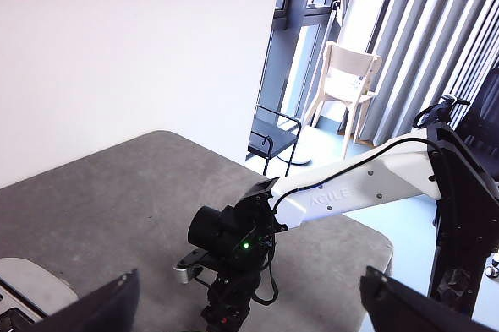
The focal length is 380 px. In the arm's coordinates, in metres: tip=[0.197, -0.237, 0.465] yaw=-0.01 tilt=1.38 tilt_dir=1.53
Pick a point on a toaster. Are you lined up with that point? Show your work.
Toaster: pixel (8, 291)
Going straight down, the gripper lands: below the image
Offset right in the image ~ -0.228 m
Offset up in the image ~ 0.213 m
Image right, in the arm's axes = (cos(yaw), sin(yaw)) = (cos(-0.01), sin(-0.01)) = (1.000, -0.010)
Image up, in the arm's axes = (-sin(yaw), cos(yaw)) = (0.010, 1.000)
Move = offset right * image right + offset up * image up = -0.228 * (1.000, -0.010) + 0.213 * (0.010, 1.000) = (-0.226, 0.215) m
Target = tip + move = (0.197, -0.237) + (-0.226, 0.215) = (-0.029, -0.022) m
Distance to move = sqrt((-0.226)**2 + 0.215**2) = 0.312 m
Lined up (within 0.02 m)? 0.312 >= 0.02, so no
